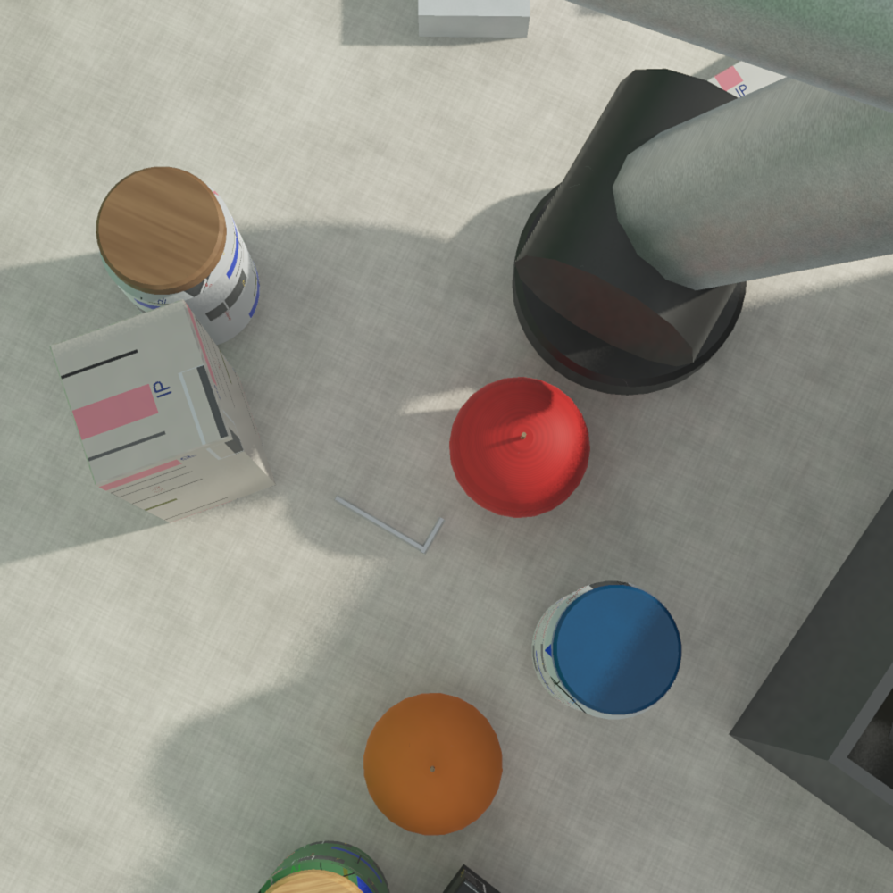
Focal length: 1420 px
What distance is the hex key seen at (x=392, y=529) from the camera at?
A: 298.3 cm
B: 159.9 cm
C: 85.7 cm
C
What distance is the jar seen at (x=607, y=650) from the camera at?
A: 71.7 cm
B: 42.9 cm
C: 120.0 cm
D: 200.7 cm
A
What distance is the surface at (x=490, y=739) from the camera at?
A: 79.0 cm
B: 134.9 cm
A
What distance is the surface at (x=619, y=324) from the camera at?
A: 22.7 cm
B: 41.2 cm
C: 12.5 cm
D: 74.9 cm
D
